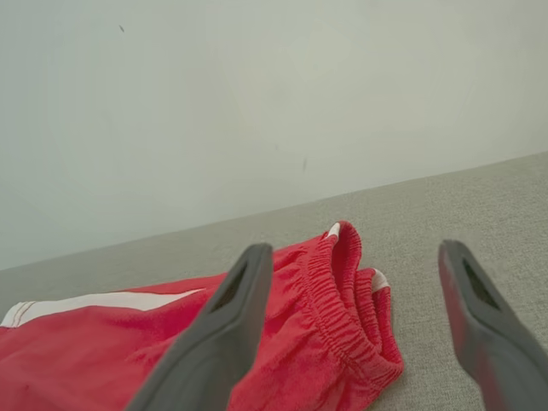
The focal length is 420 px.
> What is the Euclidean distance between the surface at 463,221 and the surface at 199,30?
457 mm
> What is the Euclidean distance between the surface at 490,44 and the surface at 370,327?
478 mm
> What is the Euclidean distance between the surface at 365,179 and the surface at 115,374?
459 mm
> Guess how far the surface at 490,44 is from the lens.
525 mm
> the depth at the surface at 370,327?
224 mm
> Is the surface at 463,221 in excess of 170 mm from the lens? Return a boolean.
true
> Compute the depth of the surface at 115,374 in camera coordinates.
271 mm
